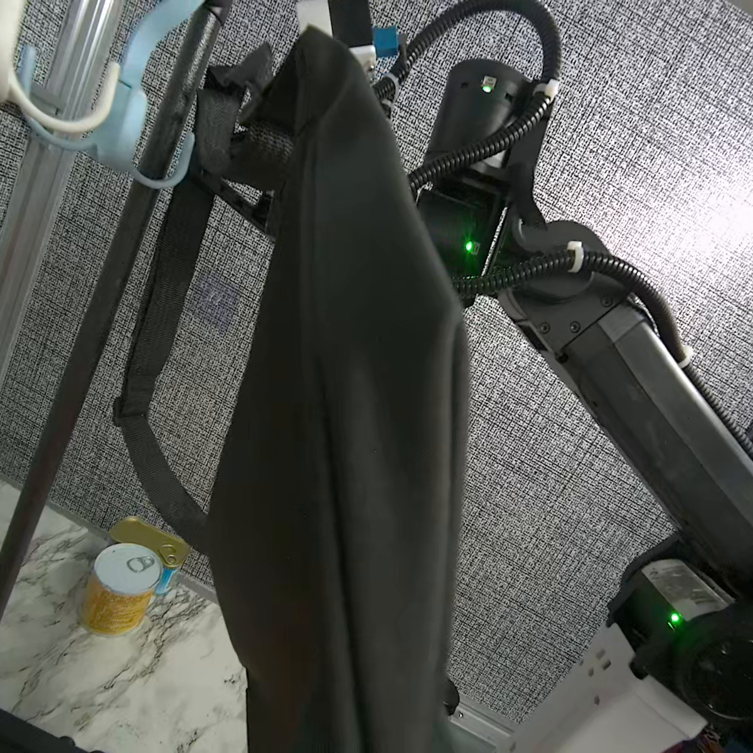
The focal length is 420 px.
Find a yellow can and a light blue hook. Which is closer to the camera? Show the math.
Yellow can: at (127, 571), depth ≈ 48.2 cm
Light blue hook: at (110, 145), depth ≈ 20.8 cm
Comparison: 20.8 < 48.2
Answer: light blue hook
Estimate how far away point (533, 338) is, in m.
0.264
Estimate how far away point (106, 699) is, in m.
0.083
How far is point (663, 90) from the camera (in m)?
0.502
